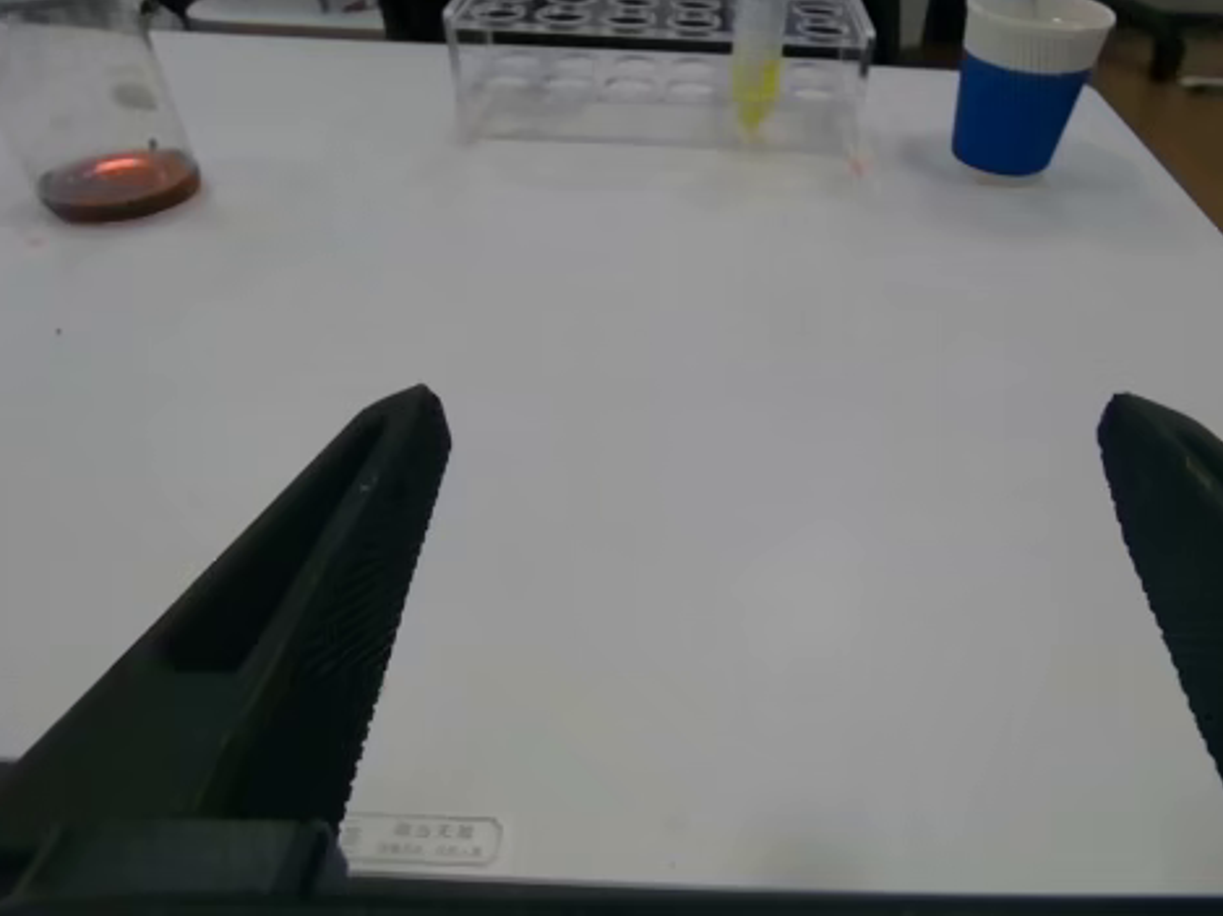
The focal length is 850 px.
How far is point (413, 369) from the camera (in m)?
0.350
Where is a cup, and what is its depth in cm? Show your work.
Location: (1026, 63)
Edge pixels: (959, 75), (1081, 89)
Size in the image = √((1081 − 959)² + (89 − 75)²) = 123 px
Real size ≈ 6.5 cm
Depth = focal length × real size ÷ size in the image = 850 × 6.5 ÷ 123 = 44.9 cm
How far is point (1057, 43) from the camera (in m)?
0.436
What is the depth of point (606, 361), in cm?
36.0
